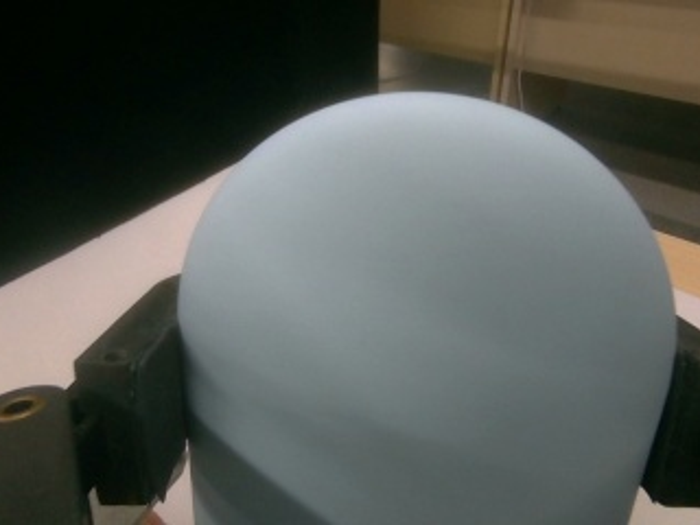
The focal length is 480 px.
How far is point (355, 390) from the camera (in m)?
0.066
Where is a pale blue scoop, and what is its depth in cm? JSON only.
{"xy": [427, 316], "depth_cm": 6.5}
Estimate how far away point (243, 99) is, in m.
1.395
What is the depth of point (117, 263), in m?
0.441
